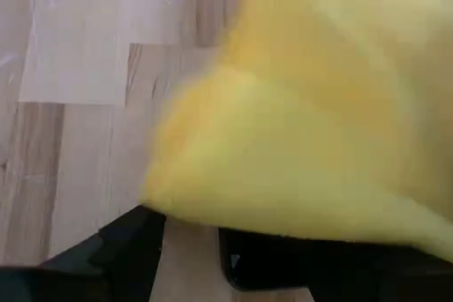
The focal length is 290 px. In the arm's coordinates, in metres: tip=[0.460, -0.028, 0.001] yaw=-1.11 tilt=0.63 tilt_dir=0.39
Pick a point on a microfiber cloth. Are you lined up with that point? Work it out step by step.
Microfiber cloth: at (314, 150)
Spot straight below the gripper: (228, 211)
Gap right in the picture ≈ 0.023 m
Gap up in the picture ≈ 0.015 m
Picture right, in the arm's axes = (cos(yaw), sin(yaw)) = (cos(-1.11), sin(-1.11)) = (0.445, -0.896)
Picture up, in the arm's axes = (-sin(yaw), cos(yaw)) = (0.896, 0.445)
Move = gap right * picture right + gap up * picture up = 0.023 * (0.445, -0.896) + 0.015 * (0.896, 0.445) = (0.024, -0.014) m
Target = tip + move = (0.460, -0.028) + (0.024, -0.014) = (0.484, -0.042) m
Distance to move = sqrt(0.024^2 + (-0.014)^2) = 0.028 m
Lined up (within 0.02 m)? 0.028 >= 0.02, so no
